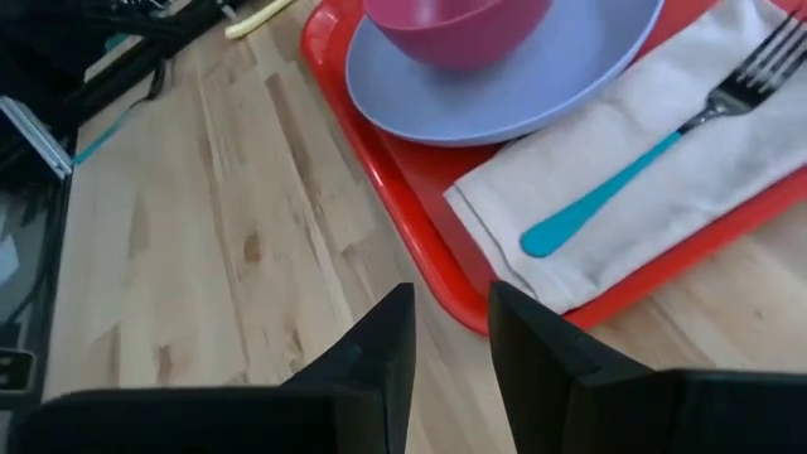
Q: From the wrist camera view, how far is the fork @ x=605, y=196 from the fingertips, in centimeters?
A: 17.8 cm
